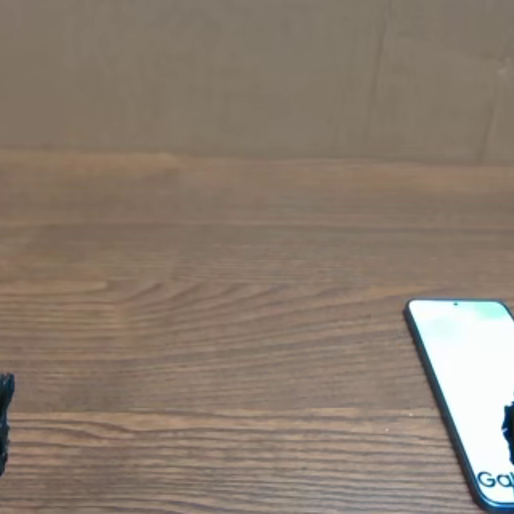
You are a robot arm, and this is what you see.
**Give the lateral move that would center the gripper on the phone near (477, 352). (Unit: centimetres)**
right: 13.6 cm

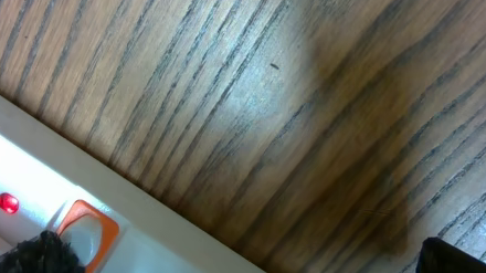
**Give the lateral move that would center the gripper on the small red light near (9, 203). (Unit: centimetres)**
left: 6.7 cm

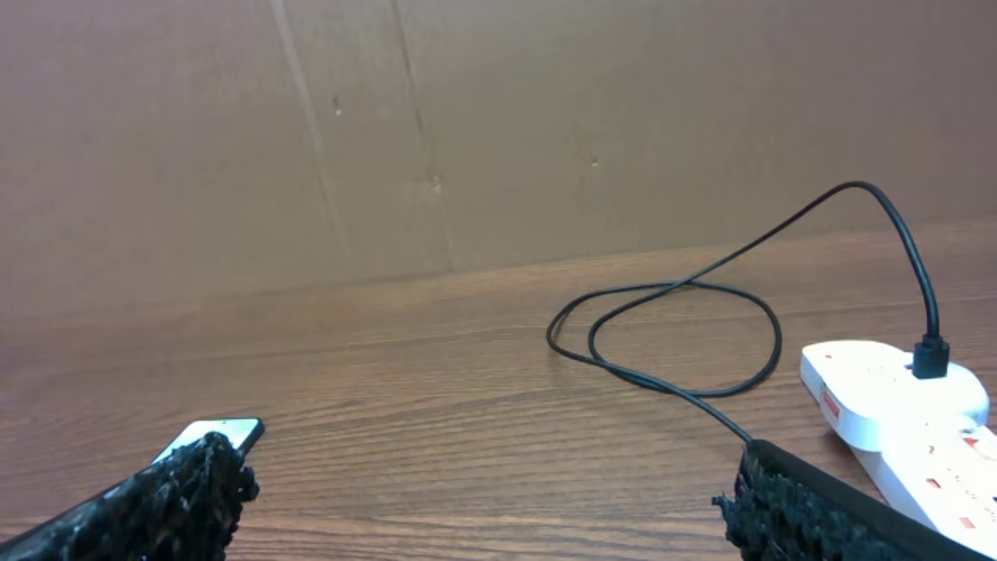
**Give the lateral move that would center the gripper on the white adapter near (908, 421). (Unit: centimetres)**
right: 21.0 cm

